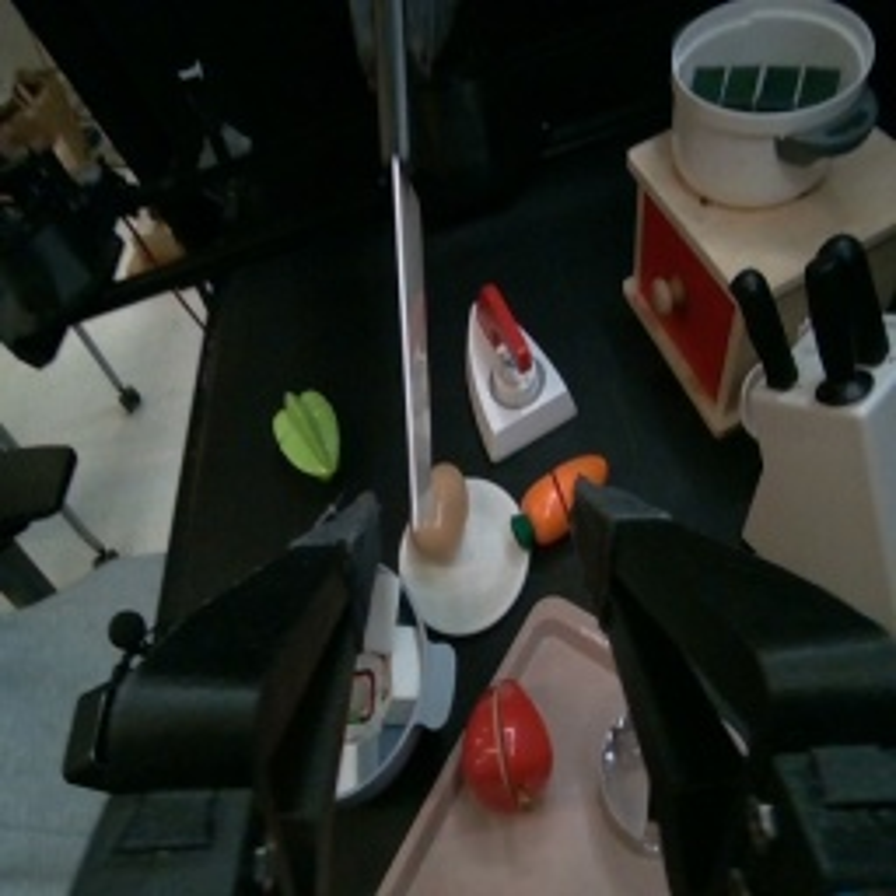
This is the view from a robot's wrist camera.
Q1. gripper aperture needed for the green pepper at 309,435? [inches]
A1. roughly 2.3 inches

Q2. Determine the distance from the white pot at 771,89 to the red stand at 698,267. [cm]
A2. roughly 9.6 centimeters

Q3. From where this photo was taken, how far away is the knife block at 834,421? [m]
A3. roughly 0.274 meters

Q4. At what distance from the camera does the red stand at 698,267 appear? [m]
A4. roughly 0.388 meters

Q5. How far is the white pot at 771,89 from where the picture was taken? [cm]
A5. roughly 36.5 centimeters

